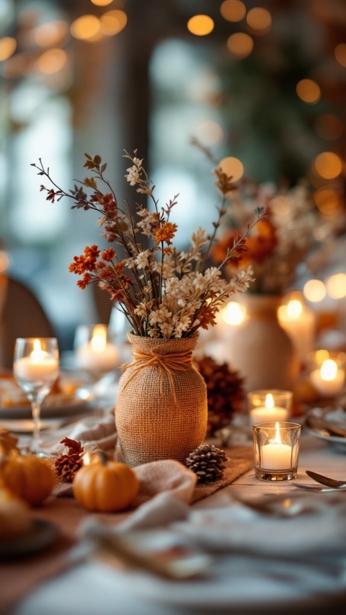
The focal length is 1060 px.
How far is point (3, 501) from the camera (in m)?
1.055
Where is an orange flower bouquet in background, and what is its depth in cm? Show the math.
Pixel: (276, 236)
Opposite edges: (222, 224), (330, 247)
Size in the image = sqrt((330 - 222)^2 + (247 - 224)^2) = 110 px
True size ≈ 20.5 cm
Distance = focal length * true size / size in the image = 1060 * 20.5 / 110 = 197.5 cm
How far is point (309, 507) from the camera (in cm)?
112.5
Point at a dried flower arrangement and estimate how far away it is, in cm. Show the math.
Pixel: (153, 255)
Opposite edges: (41, 161), (216, 312)
Size in the image = sqrt((216 - 41)^2 + (312 - 161)^2) = 231 px
True size ≈ 27.9 cm
Distance = focal length * true size / size in the image = 1060 * 27.9 / 231 = 128.0 cm
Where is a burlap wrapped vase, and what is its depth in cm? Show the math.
Pixel: (161, 402)
Opposite edges: (154, 460), (166, 339)
Size in the image = sqrt((166 - 154)^2 + (460 - 339)^2) = 122 px
True size ≈ 14.8 cm
Distance = focal length * true size / size in the image = 1060 * 14.8 / 122 = 128.6 cm
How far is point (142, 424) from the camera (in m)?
1.281
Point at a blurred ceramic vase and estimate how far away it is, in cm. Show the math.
Pixel: (263, 347)
Opposite edges: (253, 295), (270, 387)
Size in the image = sqrt((270 - 253)^2 + (387 - 295)^2) = 94 px
True size ≈ 15.9 cm
Distance = focal length * true size / size in the image = 1060 * 15.9 / 94 = 179.3 cm
